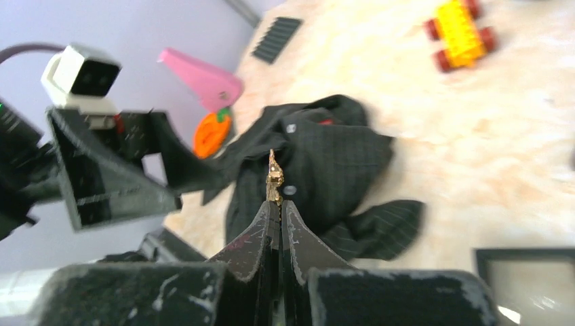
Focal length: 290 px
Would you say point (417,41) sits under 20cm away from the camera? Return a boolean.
false
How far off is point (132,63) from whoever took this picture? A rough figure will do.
75cm
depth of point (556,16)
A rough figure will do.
31cm
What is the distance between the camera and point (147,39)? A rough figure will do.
77cm
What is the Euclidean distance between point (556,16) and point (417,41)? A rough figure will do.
15cm
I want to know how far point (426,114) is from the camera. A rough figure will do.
36cm
